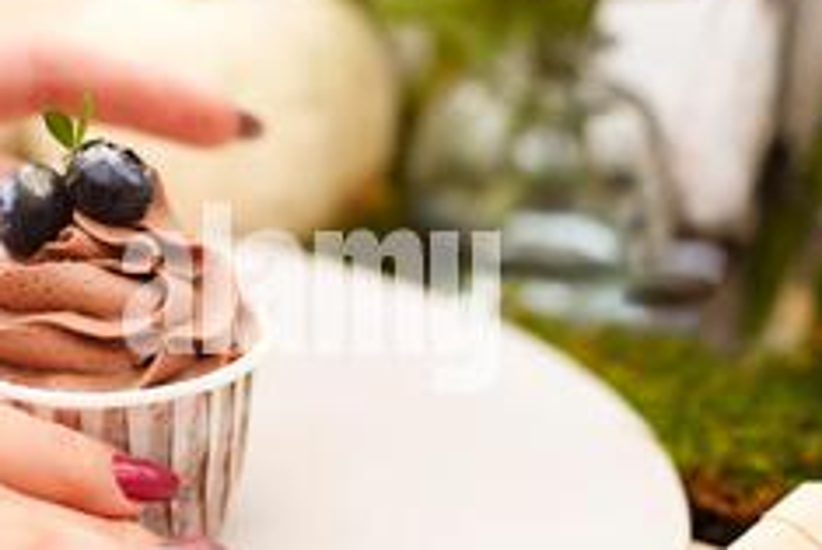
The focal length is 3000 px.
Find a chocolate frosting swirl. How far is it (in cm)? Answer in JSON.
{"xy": [92, 306], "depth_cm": 61.4}
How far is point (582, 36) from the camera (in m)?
0.819
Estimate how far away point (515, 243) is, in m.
0.827
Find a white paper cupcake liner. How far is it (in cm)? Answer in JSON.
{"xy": [148, 429], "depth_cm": 61.9}
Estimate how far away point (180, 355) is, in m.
0.621
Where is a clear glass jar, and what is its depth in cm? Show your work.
Location: (557, 187)
Edges: (452, 82), (690, 320)
Span in the image = √((690 - 452)² + (320 - 82)²) = 337 px
Actual span ≈ 9.3 cm
Distance from the camera = focal length × actual span / span in the image = 3000 × 9.3 / 337 = 82.8 cm
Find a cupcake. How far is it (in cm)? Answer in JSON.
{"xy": [106, 320], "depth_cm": 61.5}
